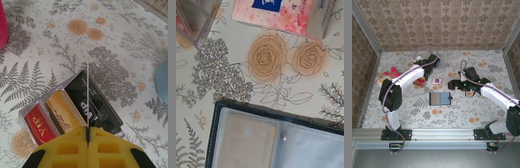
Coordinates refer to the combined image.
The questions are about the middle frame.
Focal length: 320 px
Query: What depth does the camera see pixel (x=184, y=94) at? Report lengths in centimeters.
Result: 33.1 cm
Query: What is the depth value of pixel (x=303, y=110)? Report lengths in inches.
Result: 9.4 in
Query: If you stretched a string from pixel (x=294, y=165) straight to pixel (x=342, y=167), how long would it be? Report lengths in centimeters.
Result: 4.0 cm
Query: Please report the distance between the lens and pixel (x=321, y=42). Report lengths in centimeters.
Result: 23.7 cm
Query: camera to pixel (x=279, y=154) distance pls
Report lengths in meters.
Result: 0.236 m
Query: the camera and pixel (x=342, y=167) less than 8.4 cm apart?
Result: no
